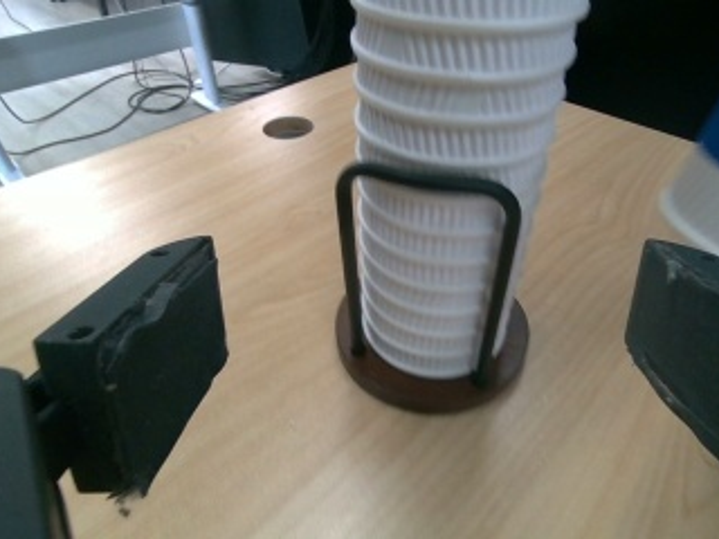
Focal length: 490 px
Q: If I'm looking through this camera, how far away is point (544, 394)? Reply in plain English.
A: 247 millimetres, roughly.
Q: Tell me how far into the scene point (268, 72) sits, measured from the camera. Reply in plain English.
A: It's about 2240 millimetres away.
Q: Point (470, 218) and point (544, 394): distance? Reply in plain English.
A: ~121 millimetres
